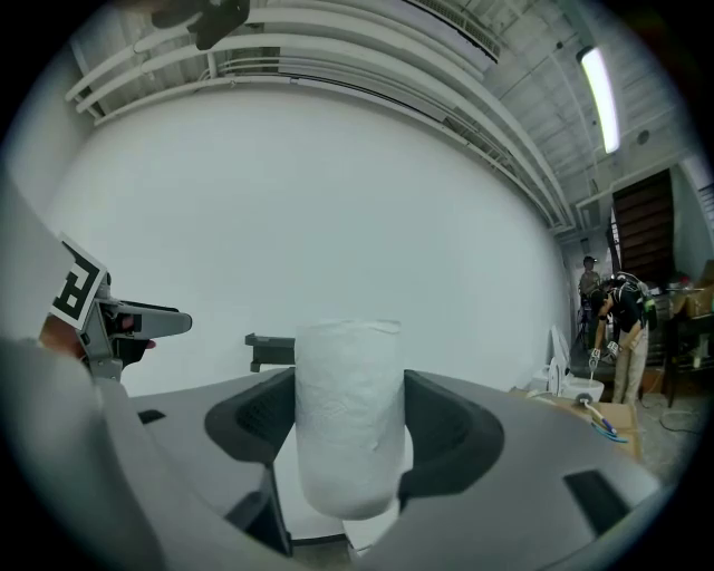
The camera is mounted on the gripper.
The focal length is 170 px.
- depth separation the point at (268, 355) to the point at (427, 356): 7.3 inches.
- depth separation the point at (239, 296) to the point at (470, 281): 12.6 inches.
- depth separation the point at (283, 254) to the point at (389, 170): 8.7 inches.
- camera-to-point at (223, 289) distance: 16.6 inches.
